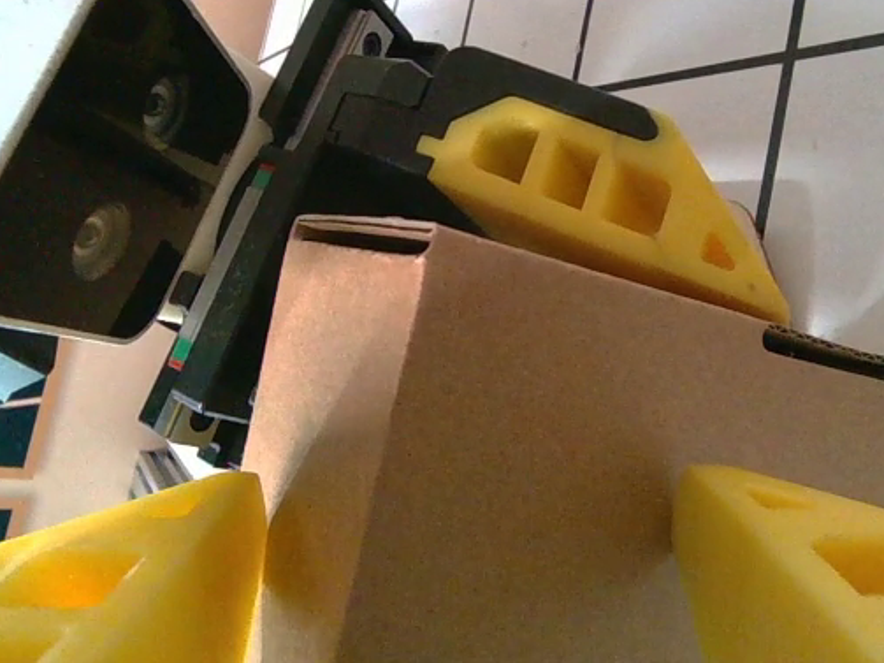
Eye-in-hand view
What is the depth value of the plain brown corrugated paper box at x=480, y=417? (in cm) ~7.7 centimetres
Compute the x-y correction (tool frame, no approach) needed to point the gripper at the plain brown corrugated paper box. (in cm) right: 0.1 centimetres and up: 2.1 centimetres
